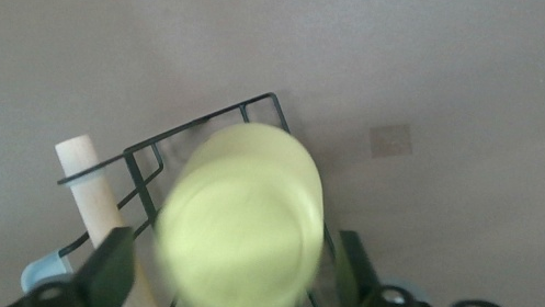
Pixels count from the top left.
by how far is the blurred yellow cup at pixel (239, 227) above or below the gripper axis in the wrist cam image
Up 0.9 centimeters
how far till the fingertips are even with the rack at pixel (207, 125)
17.8 centimeters
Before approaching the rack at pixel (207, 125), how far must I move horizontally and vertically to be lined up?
Left 3.4 centimeters; up 1.2 centimeters
